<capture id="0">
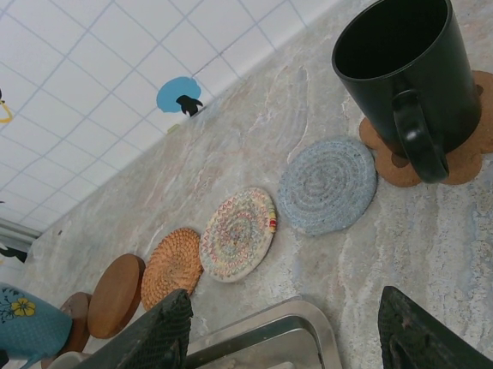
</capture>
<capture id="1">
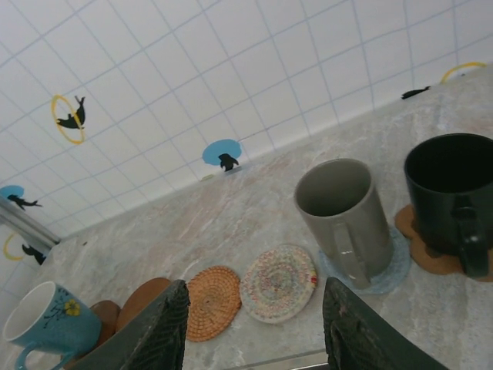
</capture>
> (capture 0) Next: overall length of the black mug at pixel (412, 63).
About 12.1 centimeters.
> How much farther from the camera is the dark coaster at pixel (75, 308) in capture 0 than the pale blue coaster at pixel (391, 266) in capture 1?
15.0 centimeters.
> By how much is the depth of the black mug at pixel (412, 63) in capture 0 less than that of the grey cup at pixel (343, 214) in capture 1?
7.3 centimeters.
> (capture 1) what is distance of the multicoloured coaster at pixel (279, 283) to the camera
About 38.2 centimeters.
